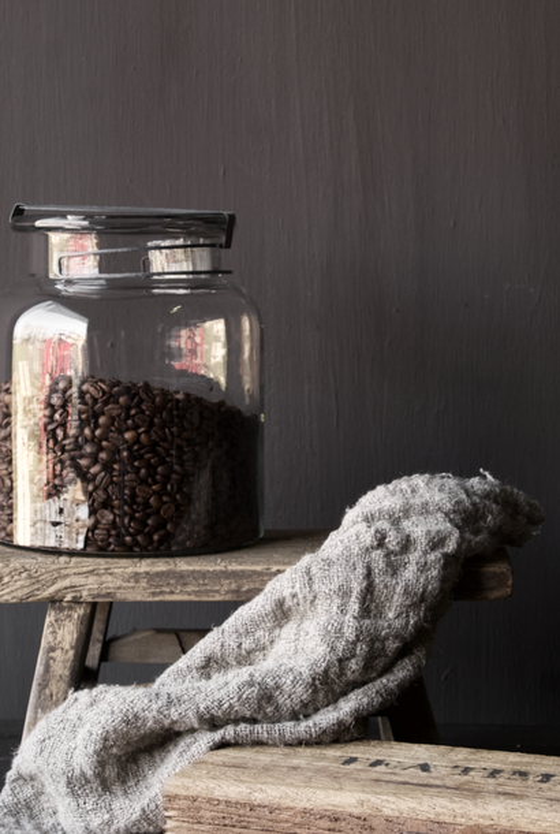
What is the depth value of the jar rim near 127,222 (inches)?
Its depth is about 36.5 in.
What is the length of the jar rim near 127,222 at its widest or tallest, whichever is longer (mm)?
Roughly 140 mm at its longest.
